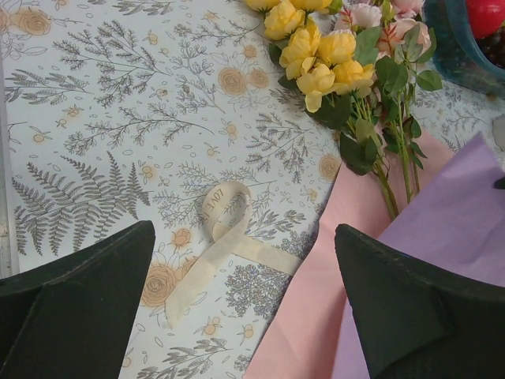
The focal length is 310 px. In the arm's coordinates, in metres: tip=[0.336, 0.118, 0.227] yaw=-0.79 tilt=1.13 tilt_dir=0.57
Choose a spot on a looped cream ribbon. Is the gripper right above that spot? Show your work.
Looped cream ribbon: pixel (230, 240)
Going straight down, the gripper lands at: (166, 244)
Error right in the image ~ 0.070 m
Error up in the image ~ 0.007 m
Image right, in the arm's axes = (cos(yaw), sin(yaw)) = (cos(-0.79), sin(-0.79)) = (0.704, -0.710)
Image up, in the arm's axes = (-sin(yaw), cos(yaw)) = (0.710, 0.704)
Move = error right * image right + error up * image up = 0.070 * (0.704, -0.710) + 0.007 * (0.710, 0.704) = (0.054, -0.045) m
Target = tip + move = (0.336, 0.118) + (0.054, -0.045) = (0.390, 0.073) m
Distance to move = sqrt(0.054**2 + (-0.045)**2) = 0.070 m
Lined up (within 0.02 m)? 0.070 >= 0.02, so no
